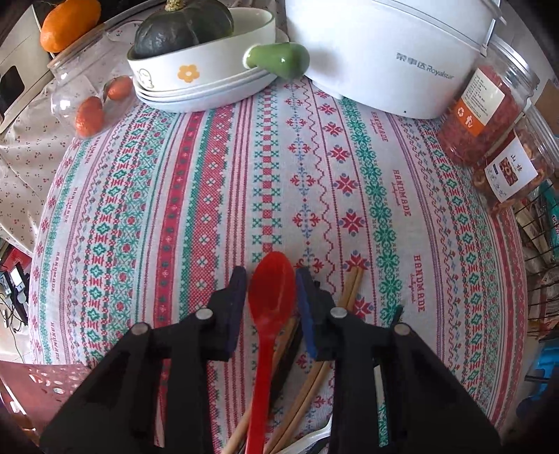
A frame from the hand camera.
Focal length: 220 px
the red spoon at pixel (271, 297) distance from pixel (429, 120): 251 millimeters
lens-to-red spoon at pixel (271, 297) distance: 112 millimeters
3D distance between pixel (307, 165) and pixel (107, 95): 278 millimeters
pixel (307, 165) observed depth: 154 millimeters
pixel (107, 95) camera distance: 188 millimeters
